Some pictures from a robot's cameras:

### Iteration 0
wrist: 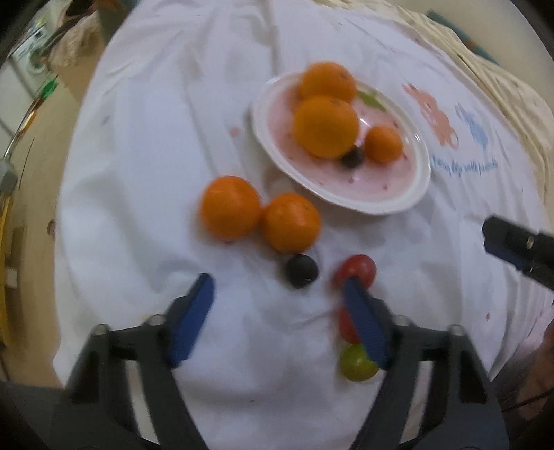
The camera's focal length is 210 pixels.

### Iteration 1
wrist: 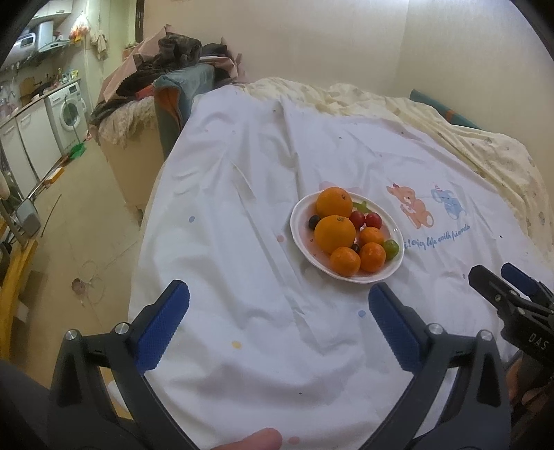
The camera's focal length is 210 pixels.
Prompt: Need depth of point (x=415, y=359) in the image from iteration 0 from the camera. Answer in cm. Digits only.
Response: 4.8

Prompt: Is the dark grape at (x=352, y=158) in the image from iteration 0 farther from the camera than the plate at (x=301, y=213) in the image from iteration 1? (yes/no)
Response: no

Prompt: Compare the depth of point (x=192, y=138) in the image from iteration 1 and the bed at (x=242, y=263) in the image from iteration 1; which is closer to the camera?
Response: bed at (x=242, y=263) in the image from iteration 1

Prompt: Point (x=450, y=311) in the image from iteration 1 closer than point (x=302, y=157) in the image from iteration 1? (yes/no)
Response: yes

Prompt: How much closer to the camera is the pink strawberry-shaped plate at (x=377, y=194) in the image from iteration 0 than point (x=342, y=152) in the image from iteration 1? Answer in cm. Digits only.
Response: 34.8

